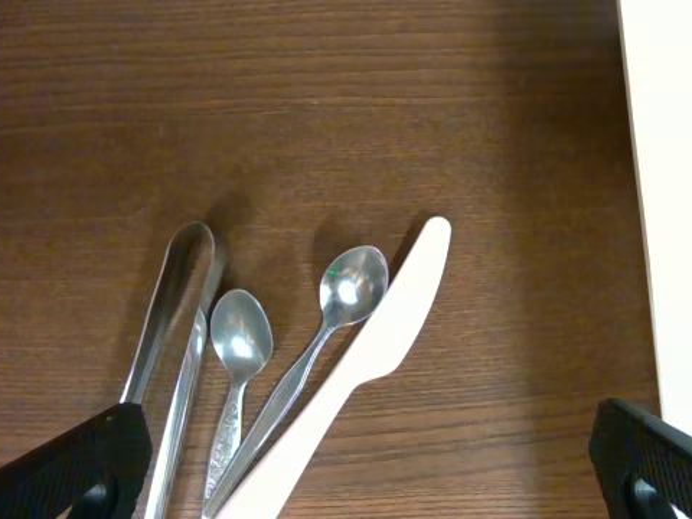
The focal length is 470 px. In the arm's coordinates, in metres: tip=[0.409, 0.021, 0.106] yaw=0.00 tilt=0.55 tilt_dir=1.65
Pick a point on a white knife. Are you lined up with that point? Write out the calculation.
White knife: pixel (376, 352)
Spot straight below the gripper: (382, 361)
Gap right in the picture ≈ -0.002 m
Gap up in the picture ≈ 0.003 m
Picture right, in the arm's axes = (cos(yaw), sin(yaw)) = (cos(0.00), sin(0.00)) = (1.000, 0.000)
Picture up, in the arm's axes = (-sin(yaw), cos(yaw)) = (0.000, 1.000)
Move = gap right × picture right + gap up × picture up = -0.002 × (1.000, 0.000) + 0.003 × (0.000, 1.000) = (-0.002, 0.003) m
Target = tip + move = (0.409, 0.021) + (-0.002, 0.003) = (0.407, 0.024) m
Length of the move = √((-0.002)² + 0.003²) = 0.004 m
Lined up (within 0.02 m)? 0.004 < 0.02, so yes
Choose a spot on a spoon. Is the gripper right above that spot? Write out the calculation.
Spoon: pixel (238, 326)
Spot straight below the gripper: (382, 361)
Gap right in the picture ≈ -0.059 m
Gap up in the picture ≈ 0.015 m
Picture right, in the arm's axes = (cos(yaw), sin(yaw)) = (cos(0.00), sin(0.00)) = (1.000, 0.000)
Picture up, in the arm's axes = (-sin(yaw), cos(yaw)) = (0.000, 1.000)
Move = gap right × picture right + gap up × picture up = -0.059 × (1.000, 0.000) + 0.015 × (0.000, 1.000) = (-0.059, 0.015) m
Target = tip + move = (0.409, 0.021) + (-0.059, 0.015) = (0.350, 0.036) m
Length of the move = √((-0.059)² + 0.015²) = 0.061 m
Lined up (within 0.02 m)? 0.061 ≥ 0.02, so no
